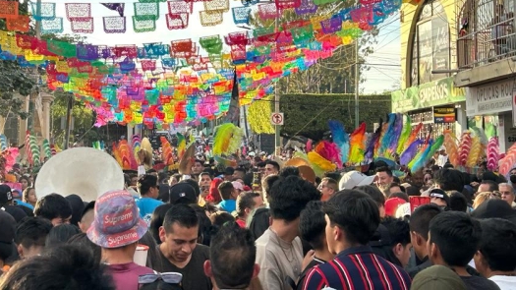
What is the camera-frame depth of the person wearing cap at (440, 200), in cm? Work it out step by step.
Opposite edges: (429, 192), (449, 203)
Physical size parallel to the image plane ≈ 23.5 cm
Apparent size = √((449 − 429)² + (203 − 192)²) = 23 px
Focal length ≈ 760 px
Depth = focal length × physical size ÷ apparent size = 760 × 23.5 ÷ 23 = 776.5 cm
